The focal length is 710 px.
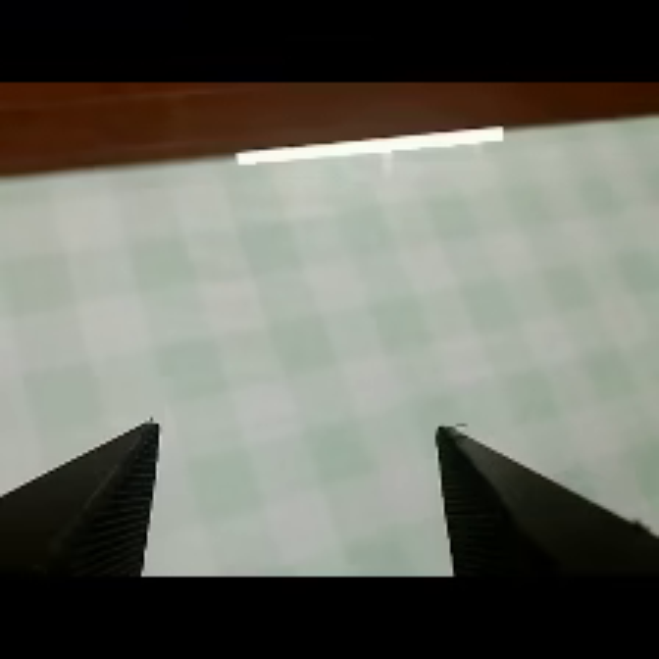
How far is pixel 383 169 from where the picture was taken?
561mm

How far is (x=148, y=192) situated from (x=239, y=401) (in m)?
0.161

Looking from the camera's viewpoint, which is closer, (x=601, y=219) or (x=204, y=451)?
(x=204, y=451)

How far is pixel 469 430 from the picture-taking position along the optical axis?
0.491 metres

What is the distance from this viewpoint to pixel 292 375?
1.534 feet

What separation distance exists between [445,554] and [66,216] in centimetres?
33.0

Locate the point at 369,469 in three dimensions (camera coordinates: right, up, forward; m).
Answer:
(0.040, -0.083, 0.458)

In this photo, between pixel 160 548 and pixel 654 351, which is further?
pixel 654 351

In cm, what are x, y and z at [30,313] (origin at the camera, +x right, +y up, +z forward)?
(-16.9, 1.7, 43.3)

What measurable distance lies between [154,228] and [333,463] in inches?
7.81

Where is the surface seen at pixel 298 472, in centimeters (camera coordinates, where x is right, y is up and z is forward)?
(-0.5, -8.2, 44.3)

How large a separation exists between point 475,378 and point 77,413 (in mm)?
273

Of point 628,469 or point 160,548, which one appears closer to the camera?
point 160,548

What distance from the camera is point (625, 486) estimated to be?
51.3cm

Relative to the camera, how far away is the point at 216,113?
0.535m

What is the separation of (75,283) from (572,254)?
393 mm

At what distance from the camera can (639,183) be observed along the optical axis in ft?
2.113

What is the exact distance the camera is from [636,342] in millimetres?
570

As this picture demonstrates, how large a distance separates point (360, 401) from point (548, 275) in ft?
0.680

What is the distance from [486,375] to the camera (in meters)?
0.513

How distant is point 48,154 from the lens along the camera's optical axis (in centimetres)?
48.1
